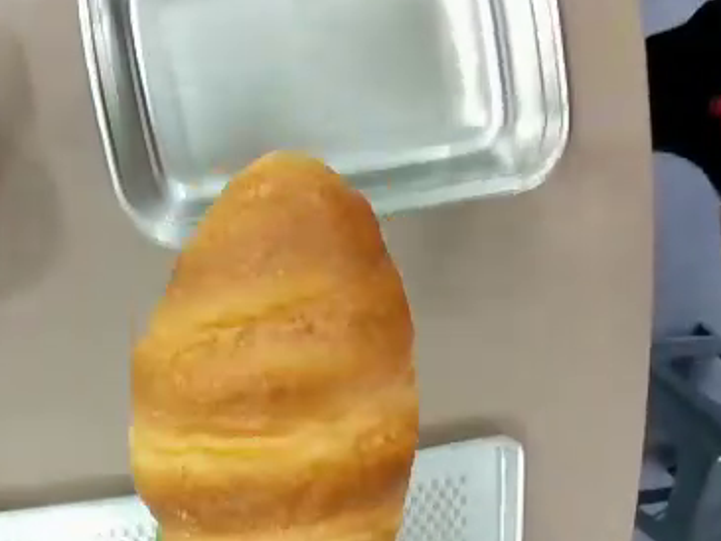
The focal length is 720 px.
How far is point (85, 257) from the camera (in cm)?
33.2
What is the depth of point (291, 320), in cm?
10.1
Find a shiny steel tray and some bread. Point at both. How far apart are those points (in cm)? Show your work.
Shiny steel tray: at (364, 24), depth ≈ 30.1 cm
Bread: at (275, 405), depth ≈ 10.0 cm
Gap in the image plane ≈ 15.5 cm
Depth gap = 30.1 − 10.0 = 20.1 cm
Distance = √(gap in the image plane² + depth gap²) = √(15.5² + 20.1²) = 25.4 cm
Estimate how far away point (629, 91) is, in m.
0.315
